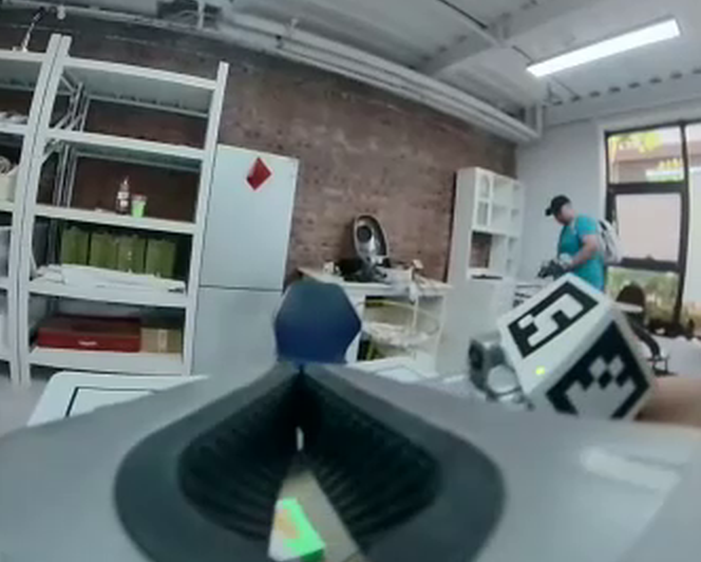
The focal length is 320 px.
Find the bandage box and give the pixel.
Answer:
(298,525)

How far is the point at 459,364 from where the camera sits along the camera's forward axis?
302.9 centimetres

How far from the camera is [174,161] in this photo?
1741 mm

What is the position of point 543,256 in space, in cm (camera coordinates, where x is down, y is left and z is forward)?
(-21.2, -235.0, 372.9)

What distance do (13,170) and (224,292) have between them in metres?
1.428

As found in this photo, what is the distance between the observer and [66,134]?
3.670 ft

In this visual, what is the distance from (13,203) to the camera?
3.440ft

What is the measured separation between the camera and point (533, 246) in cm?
384.2

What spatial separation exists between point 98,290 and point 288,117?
1.917 meters

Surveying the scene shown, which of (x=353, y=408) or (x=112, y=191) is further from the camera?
(x=112, y=191)

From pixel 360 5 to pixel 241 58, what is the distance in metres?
1.055

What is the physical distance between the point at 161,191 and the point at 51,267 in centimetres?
90.8

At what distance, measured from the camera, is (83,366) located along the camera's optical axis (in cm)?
137.9

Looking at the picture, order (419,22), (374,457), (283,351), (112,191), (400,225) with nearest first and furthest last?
(374,457), (283,351), (112,191), (419,22), (400,225)

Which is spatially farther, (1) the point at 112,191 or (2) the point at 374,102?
(2) the point at 374,102

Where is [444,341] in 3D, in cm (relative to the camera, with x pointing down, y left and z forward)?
(63.6, -97.6, 340.4)

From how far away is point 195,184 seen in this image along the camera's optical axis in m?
2.039

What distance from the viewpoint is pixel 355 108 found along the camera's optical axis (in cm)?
263.3
